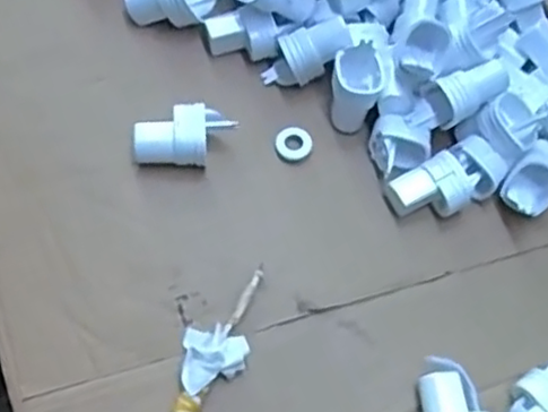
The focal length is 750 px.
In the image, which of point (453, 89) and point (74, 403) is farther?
point (453, 89)

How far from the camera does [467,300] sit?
456 mm

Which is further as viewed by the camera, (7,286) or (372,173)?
(372,173)

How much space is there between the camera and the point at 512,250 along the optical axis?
471 mm

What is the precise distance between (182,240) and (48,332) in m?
0.090

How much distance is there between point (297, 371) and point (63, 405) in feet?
0.422

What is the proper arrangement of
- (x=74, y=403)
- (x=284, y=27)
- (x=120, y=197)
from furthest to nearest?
(x=284, y=27) → (x=120, y=197) → (x=74, y=403)

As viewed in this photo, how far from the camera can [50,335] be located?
0.407 meters

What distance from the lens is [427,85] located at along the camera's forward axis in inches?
18.26

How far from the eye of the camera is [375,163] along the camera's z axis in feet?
1.555

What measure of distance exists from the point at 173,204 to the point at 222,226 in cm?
3.3

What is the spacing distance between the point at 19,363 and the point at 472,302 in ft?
0.868

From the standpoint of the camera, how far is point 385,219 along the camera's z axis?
0.469m

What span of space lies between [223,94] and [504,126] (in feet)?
0.584

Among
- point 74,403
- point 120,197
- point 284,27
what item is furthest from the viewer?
point 284,27

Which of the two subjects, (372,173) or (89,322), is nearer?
(89,322)

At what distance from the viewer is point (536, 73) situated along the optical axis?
1.647ft

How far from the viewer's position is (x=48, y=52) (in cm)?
48.8

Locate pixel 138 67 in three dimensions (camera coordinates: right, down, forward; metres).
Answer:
(-0.088, -0.090, 0.484)

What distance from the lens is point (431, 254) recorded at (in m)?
0.462

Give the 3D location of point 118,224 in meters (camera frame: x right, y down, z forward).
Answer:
(-0.092, 0.011, 0.440)

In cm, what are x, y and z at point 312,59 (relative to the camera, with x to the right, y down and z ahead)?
(2.5, -9.4, 47.8)

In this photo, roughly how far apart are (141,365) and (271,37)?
0.223 metres
